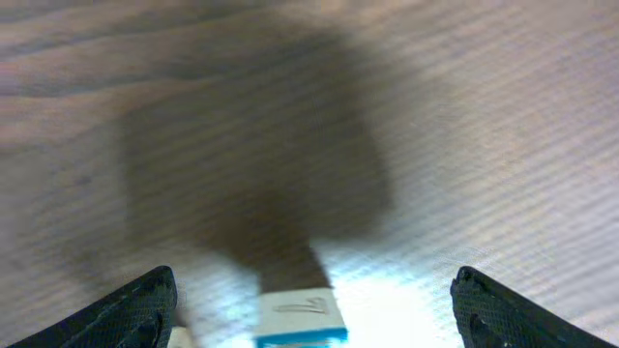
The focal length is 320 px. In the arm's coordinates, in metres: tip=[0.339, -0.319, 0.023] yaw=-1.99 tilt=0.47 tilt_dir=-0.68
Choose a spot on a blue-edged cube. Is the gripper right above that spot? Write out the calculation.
Blue-edged cube: at (301, 314)
Going straight down, the gripper lands at: (299, 259)
Gap right in the image ≈ -0.001 m
Gap up in the image ≈ -0.016 m
Image right, in the arm's axes = (cos(yaw), sin(yaw)) = (cos(-1.99), sin(-1.99)) = (-0.407, -0.913)
Image up, in the arm's axes = (-sin(yaw), cos(yaw)) = (0.913, -0.407)
Move = gap right × image right + gap up × image up = -0.001 × (-0.407, -0.913) + (-0.016) × (0.913, -0.407) = (-0.014, 0.007) m
Goal = tip + move = (0.339, -0.319) + (-0.014, 0.007) = (0.325, -0.312) m
Length of the move = √((-0.014)² + 0.007²) = 0.016 m
Lined up (within 0.02 m)? 0.016 < 0.02, so yes
